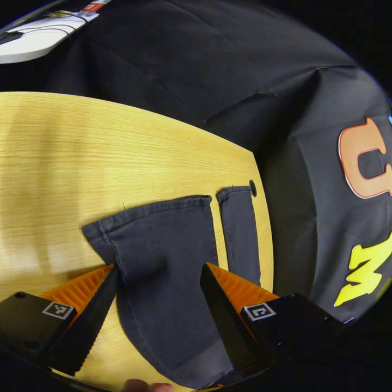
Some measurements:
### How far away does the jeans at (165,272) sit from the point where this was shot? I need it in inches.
6.8

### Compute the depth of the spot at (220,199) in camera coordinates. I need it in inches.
11.6

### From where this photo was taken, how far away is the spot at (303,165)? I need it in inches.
20.6

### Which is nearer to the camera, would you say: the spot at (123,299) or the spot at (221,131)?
spot at (123,299)

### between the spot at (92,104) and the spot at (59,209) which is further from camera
spot at (92,104)

